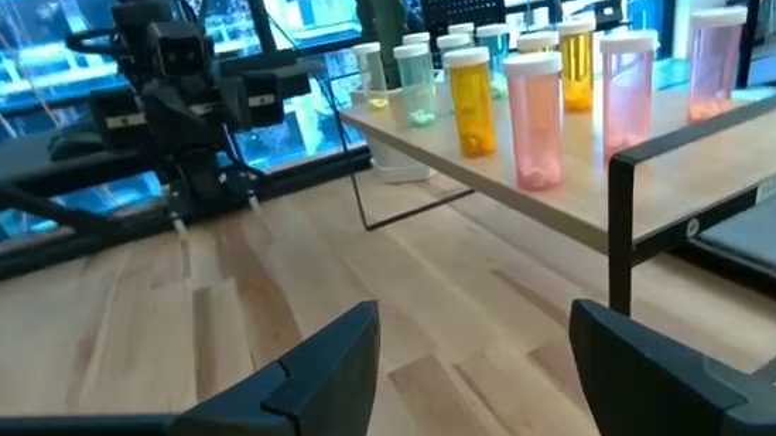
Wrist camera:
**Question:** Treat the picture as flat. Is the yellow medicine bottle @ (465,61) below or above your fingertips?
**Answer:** Above.

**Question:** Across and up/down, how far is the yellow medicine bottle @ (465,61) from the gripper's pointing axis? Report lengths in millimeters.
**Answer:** 4mm right and 59mm up.

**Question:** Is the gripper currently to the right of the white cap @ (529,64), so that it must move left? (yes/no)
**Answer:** No.

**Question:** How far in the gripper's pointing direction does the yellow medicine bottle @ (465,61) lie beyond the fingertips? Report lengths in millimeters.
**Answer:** 181mm.

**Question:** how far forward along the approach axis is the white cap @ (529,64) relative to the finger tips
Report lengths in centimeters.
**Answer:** 11.5cm.

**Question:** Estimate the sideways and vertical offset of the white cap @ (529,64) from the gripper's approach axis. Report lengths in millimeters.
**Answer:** 28mm right and 57mm up.

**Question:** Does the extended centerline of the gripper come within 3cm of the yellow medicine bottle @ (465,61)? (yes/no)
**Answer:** No.

